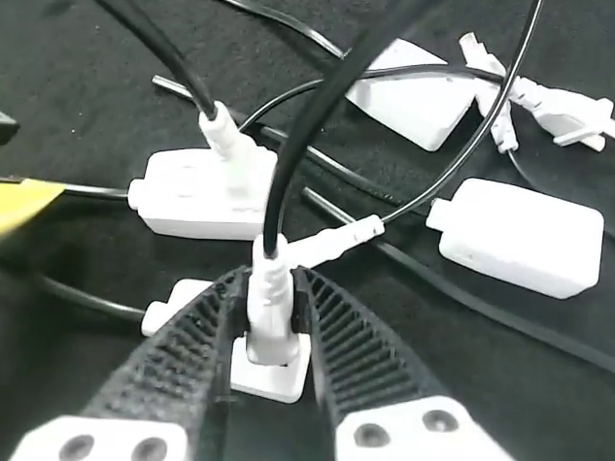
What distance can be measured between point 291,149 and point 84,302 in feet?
0.39

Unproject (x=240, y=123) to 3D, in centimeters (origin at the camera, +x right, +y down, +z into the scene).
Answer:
(-2.9, -4.6, 18.8)

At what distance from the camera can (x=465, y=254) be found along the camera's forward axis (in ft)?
0.52

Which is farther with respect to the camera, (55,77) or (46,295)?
(55,77)

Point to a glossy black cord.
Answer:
[294, 152]

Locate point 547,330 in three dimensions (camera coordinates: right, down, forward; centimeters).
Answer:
(8.3, 3.5, 15.5)

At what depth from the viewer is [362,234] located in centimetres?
15.7

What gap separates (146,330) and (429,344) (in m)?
0.10

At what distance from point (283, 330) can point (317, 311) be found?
0.01 m

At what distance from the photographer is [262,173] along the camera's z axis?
0.500 ft

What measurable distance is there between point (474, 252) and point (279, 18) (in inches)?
5.57

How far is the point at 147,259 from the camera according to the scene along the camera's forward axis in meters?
0.17

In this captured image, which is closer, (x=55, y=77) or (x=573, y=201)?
(x=573, y=201)

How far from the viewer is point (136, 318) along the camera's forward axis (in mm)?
160

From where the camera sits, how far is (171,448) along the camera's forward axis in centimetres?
7.1

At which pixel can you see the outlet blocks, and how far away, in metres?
(207, 197), 0.157 metres

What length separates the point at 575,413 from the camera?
0.15 m

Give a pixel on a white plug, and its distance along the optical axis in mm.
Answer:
(269, 318), 117 mm

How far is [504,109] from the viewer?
178 mm
